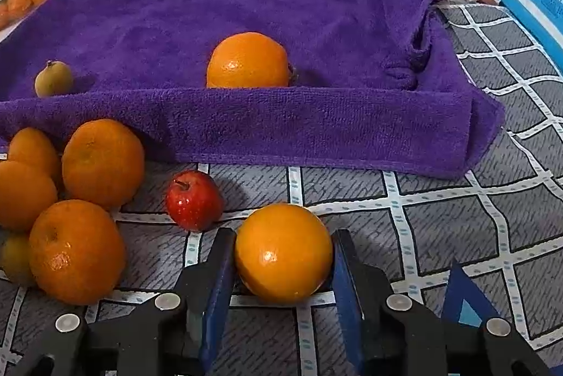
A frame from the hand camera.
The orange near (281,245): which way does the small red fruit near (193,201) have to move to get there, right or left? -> right
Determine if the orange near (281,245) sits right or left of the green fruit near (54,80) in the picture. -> right
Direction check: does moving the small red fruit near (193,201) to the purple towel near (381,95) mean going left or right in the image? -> right
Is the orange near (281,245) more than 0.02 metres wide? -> Yes.
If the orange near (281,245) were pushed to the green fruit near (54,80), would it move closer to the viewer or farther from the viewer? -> farther
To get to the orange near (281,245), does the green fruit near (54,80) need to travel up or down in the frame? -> down
